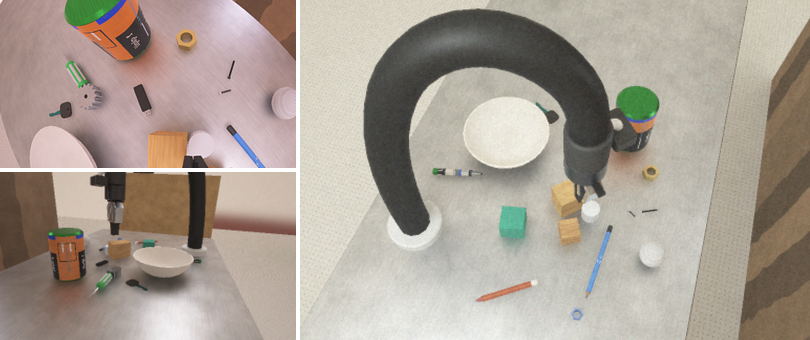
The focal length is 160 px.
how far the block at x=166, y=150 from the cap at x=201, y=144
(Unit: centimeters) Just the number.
4.2
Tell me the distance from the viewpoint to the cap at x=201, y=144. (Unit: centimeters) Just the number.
16.0
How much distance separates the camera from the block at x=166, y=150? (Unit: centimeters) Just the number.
14.9
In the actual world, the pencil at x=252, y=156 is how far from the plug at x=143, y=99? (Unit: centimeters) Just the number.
16.2
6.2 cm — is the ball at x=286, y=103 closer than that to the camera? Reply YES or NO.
NO
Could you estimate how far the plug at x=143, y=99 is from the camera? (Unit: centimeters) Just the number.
20.7
